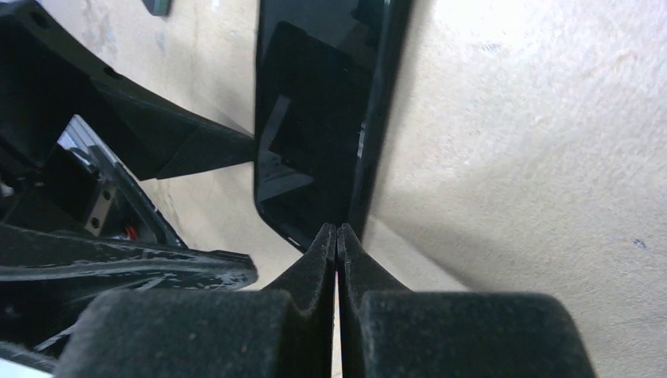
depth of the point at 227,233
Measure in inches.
around 10.6 in
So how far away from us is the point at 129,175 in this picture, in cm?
around 41.6 cm
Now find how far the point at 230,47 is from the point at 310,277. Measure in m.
around 0.163 m
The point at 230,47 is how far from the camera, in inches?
around 7.9 in
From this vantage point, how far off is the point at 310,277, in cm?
around 8.7 cm
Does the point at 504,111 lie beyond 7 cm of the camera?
yes
